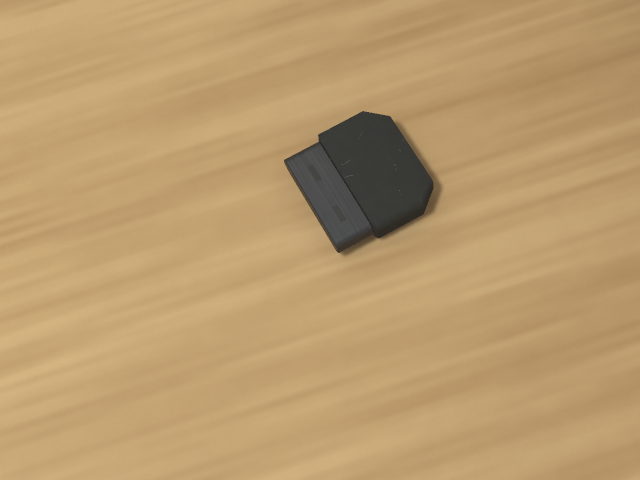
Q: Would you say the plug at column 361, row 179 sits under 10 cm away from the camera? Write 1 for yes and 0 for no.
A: 0
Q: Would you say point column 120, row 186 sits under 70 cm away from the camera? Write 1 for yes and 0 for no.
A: 1
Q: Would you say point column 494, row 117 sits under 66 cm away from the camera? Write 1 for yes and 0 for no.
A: 1
